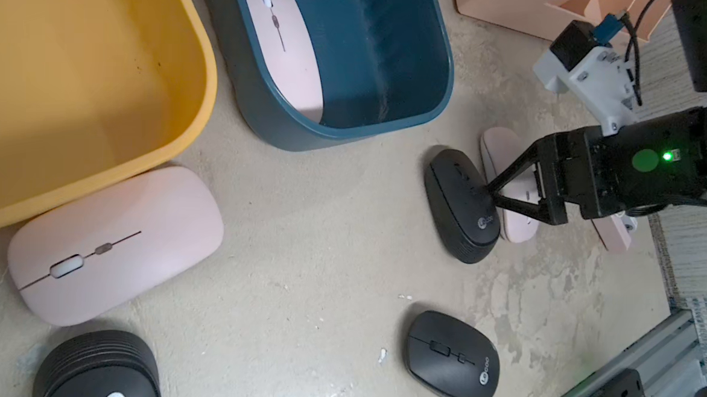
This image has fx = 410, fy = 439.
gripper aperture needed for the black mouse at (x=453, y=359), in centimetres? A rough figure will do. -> 6 cm
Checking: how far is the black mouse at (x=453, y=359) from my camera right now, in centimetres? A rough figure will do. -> 32 cm
